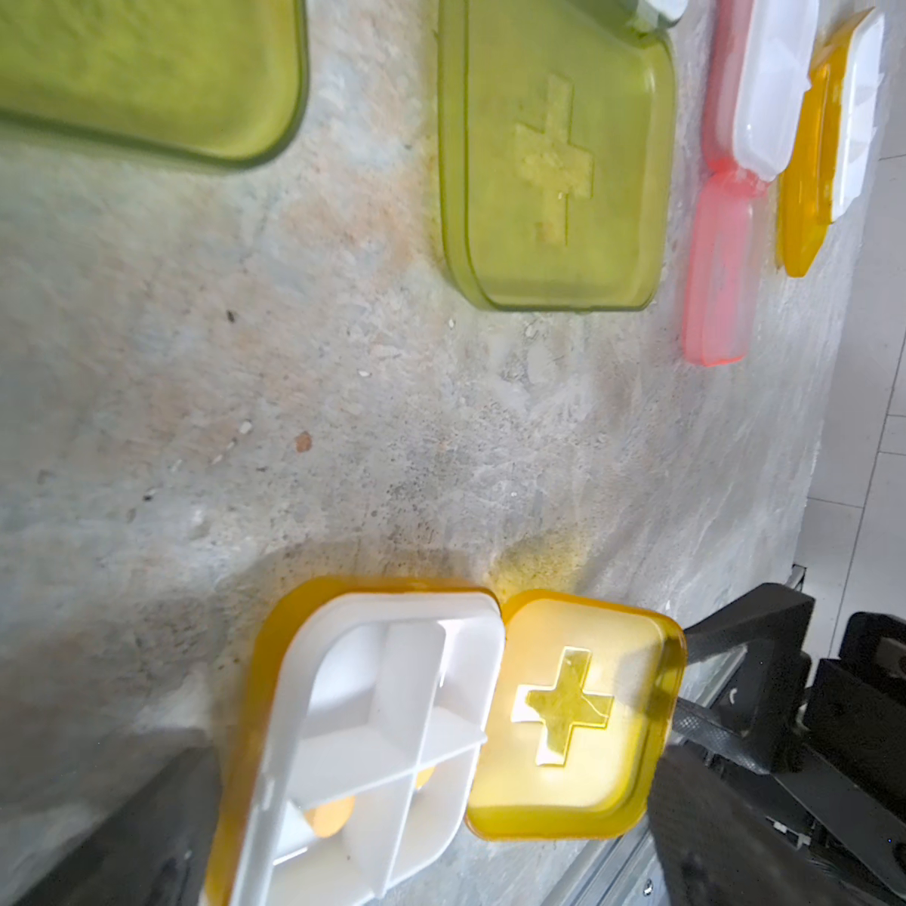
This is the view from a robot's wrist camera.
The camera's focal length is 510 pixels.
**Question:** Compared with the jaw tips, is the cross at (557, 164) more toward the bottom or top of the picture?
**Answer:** Top.

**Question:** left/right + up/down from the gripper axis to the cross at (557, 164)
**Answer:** 3 centimeters right and 10 centimeters up.

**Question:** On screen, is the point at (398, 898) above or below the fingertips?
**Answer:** Below.

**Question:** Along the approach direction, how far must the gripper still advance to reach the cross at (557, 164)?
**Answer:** 8 centimeters.

